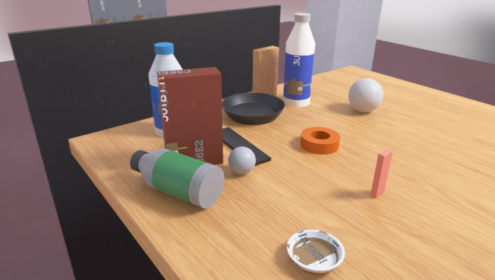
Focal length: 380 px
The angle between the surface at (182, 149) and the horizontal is 90 deg.
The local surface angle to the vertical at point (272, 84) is 0 deg.
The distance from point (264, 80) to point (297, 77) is 8.2 cm.
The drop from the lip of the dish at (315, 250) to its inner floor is 1.0 cm.
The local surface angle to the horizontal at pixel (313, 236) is 63 deg.
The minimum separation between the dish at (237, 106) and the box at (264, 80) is 1.7 cm.
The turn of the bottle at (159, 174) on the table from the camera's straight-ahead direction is 59 deg.
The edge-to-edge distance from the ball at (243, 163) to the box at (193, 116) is 1.7 cm.
